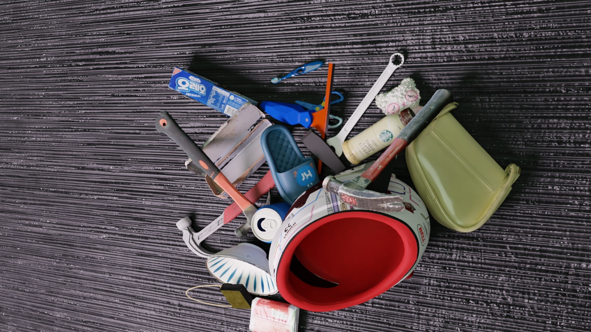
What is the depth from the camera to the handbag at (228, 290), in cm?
103.1
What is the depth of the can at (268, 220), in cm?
92.8
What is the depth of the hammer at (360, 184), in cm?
76.7
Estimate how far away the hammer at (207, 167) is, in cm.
95.7
